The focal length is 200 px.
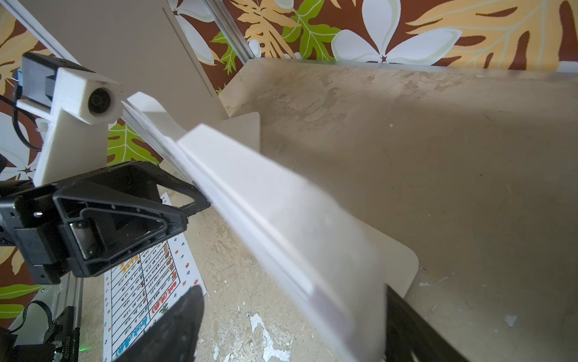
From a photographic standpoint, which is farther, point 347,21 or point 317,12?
point 317,12

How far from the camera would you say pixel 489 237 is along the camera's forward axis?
0.178m

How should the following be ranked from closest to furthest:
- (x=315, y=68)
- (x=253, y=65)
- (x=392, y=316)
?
(x=392, y=316) < (x=315, y=68) < (x=253, y=65)

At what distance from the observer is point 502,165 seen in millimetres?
199

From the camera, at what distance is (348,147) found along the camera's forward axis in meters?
0.298

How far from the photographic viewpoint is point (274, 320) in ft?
0.762

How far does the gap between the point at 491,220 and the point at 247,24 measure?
658mm

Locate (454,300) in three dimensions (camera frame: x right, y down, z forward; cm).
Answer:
(14.1, 9.4, 17.0)

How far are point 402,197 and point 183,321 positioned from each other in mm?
229

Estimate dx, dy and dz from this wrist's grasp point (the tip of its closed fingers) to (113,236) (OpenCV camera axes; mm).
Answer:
(-137, -10, 63)

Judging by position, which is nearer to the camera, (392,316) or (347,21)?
(392,316)

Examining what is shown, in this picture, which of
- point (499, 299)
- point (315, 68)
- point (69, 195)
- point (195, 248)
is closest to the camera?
point (69, 195)

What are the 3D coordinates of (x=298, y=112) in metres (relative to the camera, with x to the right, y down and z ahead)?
(0.021, -0.122, 0.394)

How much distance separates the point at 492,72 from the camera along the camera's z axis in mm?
257

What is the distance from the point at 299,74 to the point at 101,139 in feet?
1.265

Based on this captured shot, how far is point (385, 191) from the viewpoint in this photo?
9.49 inches

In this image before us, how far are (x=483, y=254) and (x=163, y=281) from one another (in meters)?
0.439

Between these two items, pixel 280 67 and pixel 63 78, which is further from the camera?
pixel 280 67

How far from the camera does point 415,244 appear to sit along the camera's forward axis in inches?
7.98

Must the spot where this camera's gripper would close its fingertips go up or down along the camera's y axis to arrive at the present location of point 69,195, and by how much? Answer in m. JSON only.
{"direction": "up", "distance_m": 0.042}

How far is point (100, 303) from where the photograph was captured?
41.5cm

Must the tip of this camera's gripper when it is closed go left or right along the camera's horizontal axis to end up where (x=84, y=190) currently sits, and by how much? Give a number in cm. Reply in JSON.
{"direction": "left", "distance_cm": 14.4}

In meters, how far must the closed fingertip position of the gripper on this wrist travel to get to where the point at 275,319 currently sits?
0.169

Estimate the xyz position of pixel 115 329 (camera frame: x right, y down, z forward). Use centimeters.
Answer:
(-30.1, 24.3, 35.4)

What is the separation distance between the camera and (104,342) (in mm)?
352

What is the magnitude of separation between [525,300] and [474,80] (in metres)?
0.231

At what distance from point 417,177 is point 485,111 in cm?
10.4
